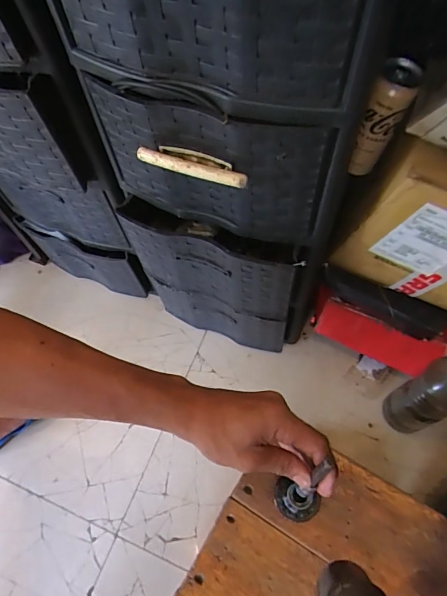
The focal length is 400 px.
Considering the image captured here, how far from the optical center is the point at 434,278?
61.2 centimetres

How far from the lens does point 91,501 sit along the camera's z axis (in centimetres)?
82.6

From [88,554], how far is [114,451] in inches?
7.47

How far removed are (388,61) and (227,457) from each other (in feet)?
1.55

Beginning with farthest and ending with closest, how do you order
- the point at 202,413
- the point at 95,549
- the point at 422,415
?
1. the point at 95,549
2. the point at 422,415
3. the point at 202,413

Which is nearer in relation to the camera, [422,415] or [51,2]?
[51,2]

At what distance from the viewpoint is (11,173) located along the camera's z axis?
2.206 ft

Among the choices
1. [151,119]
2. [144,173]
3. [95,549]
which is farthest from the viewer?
[95,549]

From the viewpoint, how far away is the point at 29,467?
34.11 inches

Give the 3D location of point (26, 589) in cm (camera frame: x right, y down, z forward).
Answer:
(-37.2, 54.9, 76.3)

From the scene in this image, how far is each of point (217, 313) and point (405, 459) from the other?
1.563 feet

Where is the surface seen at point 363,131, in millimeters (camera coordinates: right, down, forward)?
(180, -214, 520)

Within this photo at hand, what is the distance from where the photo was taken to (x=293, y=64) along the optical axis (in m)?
0.36

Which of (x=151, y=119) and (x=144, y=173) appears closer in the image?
(x=151, y=119)

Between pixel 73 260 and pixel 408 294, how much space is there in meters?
0.71

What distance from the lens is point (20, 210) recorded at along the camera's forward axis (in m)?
0.88

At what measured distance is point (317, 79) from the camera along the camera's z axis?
0.37 m

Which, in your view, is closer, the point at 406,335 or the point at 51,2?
the point at 51,2

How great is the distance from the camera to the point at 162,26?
14.81 inches

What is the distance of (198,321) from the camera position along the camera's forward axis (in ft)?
3.05

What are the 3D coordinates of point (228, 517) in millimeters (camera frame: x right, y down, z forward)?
(5, 237, 438)

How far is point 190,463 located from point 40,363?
603mm

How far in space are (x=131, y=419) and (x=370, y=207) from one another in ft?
1.42
